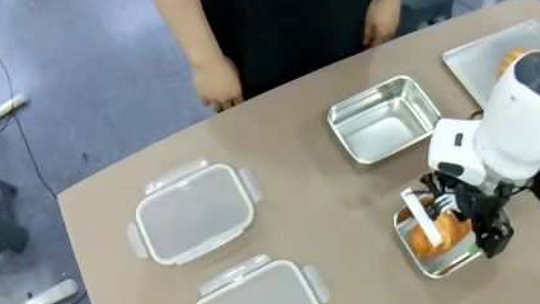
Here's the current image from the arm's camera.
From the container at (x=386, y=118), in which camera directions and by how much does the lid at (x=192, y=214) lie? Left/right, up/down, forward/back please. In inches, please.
left: 13.6, then down: 7.0, then back: 2.4
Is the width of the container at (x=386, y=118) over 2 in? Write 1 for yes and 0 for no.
1
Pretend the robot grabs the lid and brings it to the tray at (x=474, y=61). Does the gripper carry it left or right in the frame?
right
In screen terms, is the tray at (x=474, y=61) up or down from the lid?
up
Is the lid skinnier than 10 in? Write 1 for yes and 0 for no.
1
